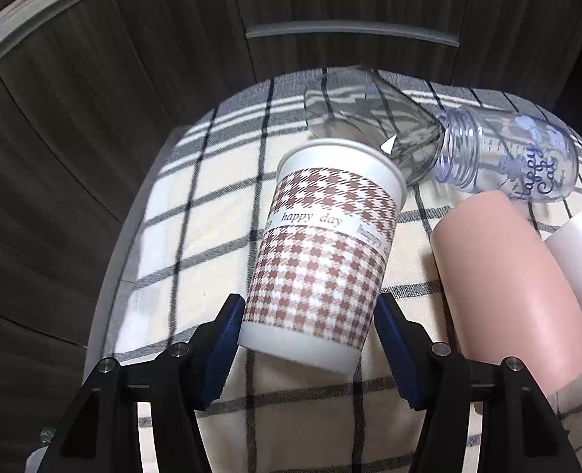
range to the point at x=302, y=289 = 92 millimetres
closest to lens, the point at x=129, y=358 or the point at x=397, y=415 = The point at x=397, y=415
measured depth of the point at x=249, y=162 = 216 millimetres
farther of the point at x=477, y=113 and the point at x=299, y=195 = The point at x=477, y=113
